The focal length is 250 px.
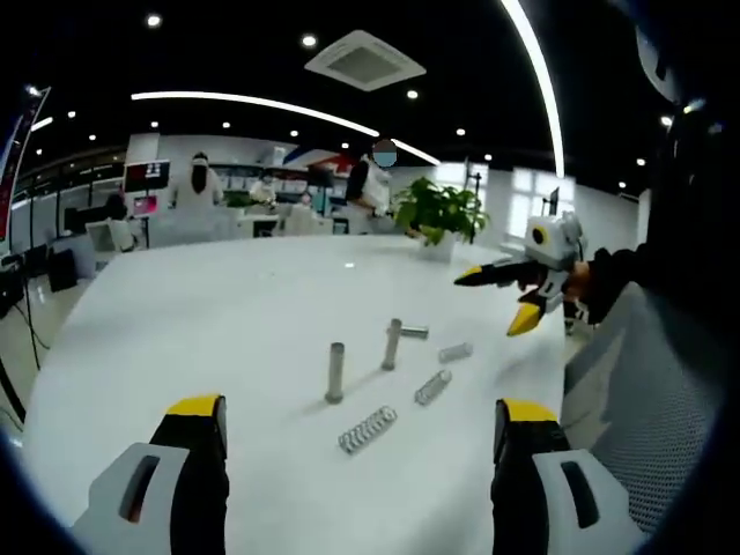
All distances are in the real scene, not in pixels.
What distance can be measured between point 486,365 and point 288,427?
0.241 metres

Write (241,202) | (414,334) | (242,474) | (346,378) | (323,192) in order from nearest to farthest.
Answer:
(242,474) → (346,378) → (414,334) → (241,202) → (323,192)

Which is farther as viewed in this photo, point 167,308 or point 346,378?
point 167,308

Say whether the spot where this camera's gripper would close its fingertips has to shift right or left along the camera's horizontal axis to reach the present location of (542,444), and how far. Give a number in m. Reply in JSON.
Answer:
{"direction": "right", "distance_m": 0.057}

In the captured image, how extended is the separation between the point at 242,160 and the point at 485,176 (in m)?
4.985

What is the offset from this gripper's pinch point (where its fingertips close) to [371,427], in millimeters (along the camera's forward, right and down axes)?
(62, 0, 57)

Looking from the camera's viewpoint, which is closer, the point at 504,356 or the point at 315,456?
the point at 315,456

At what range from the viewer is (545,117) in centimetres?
214.5

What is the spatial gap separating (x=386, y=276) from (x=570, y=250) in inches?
17.93

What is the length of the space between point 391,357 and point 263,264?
1.719 feet

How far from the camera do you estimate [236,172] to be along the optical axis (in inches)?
154.49

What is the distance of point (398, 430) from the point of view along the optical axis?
17.6 cm

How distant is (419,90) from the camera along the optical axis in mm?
2650

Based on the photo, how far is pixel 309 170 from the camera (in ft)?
14.473

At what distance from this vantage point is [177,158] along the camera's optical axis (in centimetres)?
300.6

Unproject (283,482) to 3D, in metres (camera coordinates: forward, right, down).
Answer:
(0.115, -0.055, 0.129)

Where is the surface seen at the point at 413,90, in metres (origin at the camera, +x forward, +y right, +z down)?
(2.679, 0.671, -2.834)

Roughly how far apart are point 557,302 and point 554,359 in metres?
0.130

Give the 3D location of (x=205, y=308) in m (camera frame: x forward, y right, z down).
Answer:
(0.337, -0.265, 0.036)

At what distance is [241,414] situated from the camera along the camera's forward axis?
0.165 meters

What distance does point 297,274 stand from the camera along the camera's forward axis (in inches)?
22.91

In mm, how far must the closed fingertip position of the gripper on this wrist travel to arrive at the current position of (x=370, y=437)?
79

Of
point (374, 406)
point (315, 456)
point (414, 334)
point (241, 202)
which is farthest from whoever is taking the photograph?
point (241, 202)

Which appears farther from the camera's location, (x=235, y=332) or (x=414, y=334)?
(x=414, y=334)

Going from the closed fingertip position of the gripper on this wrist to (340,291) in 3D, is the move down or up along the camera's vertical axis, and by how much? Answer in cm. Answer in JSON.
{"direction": "up", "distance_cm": 4.6}

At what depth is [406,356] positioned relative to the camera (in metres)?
0.288

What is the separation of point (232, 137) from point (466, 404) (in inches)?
213.78
